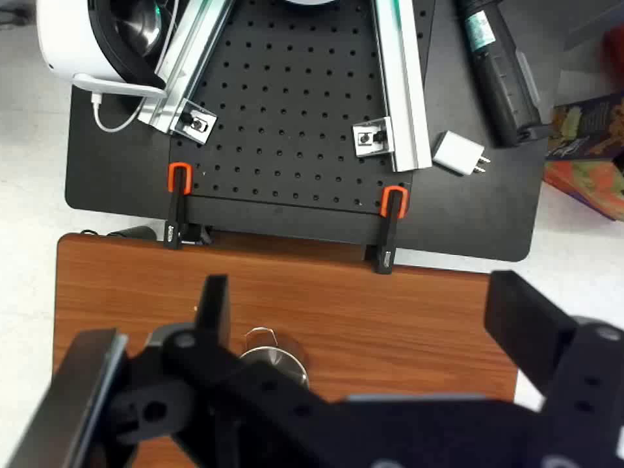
Query: I want to know how far the point at (407,114) is from the camera.
Result: roughly 22.3 in
Query: I'd like to know which is nearer the camera: the point at (589,139) or the point at (201,49).
Result: the point at (201,49)
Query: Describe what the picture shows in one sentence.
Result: A robot gripper hangs over a wooden surface with a metal cup on it, beside a dark table holding a perforated black plate, metal rails, clamps and a white plug adapter.
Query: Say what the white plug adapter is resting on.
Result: The white plug adapter is on the dark tabletop, to the right of the metal rail.
Query: Now determine: the black perforated base plate seen at (284,130) or the point at (552,271), which is farther from the camera?
Result: the point at (552,271)
Query: What's the depth of the point seen at (89,52) in this frame?
Result: roughly 16.7 in
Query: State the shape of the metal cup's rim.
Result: Round
